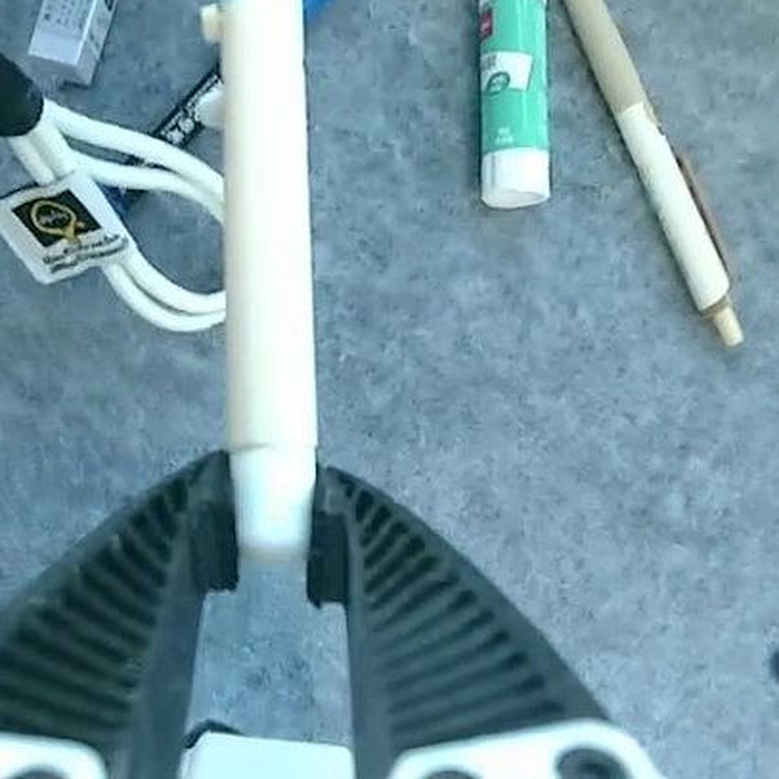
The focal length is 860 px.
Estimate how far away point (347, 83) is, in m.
0.27
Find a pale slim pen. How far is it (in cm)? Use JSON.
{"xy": [688, 222], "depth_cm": 25.8}
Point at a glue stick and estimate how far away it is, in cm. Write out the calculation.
Pixel: (513, 69)
Endpoints: (481, 67), (546, 66)
Span in the image = √((546 − 481)² + (67 − 66)²) = 65 px
Physical span ≈ 1.9 cm
Distance = focal length × physical span ÷ span in the image = 860 × 1.9 ÷ 65 = 25.1 cm
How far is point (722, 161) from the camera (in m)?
0.27
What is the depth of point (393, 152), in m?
0.26
